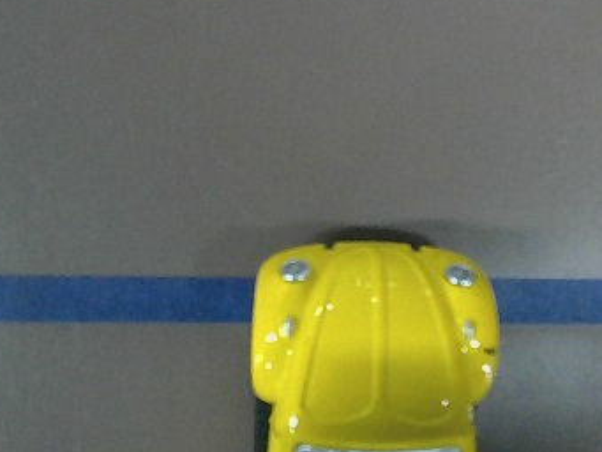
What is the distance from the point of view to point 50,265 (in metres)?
0.18

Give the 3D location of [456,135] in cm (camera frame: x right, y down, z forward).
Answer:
(3.5, -2.0, 18.1)

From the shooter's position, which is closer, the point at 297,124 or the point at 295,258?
the point at 295,258

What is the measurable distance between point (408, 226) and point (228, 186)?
4.1 centimetres

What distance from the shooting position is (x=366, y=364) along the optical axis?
0.15 m

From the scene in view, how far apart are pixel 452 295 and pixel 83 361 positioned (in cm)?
8.4

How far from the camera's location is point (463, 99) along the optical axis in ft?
0.59

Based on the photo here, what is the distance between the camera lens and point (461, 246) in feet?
0.60

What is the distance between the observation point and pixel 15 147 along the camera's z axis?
0.18 meters

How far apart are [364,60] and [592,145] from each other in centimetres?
5.5

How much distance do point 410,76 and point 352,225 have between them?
35mm

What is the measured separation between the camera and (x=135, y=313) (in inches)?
7.14

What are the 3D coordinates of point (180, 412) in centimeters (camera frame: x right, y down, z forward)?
(-2.7, 4.2, 18.3)

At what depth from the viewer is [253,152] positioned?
180mm

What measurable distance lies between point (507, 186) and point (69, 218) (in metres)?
0.10

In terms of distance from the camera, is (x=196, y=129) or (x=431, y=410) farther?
(x=196, y=129)

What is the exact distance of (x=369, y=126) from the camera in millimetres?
181

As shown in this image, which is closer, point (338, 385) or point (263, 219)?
point (338, 385)

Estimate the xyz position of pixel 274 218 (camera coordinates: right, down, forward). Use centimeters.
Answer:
(-0.6, -0.2, 18.1)

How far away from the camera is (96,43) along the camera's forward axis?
0.18 meters

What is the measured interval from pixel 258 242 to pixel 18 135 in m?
0.06
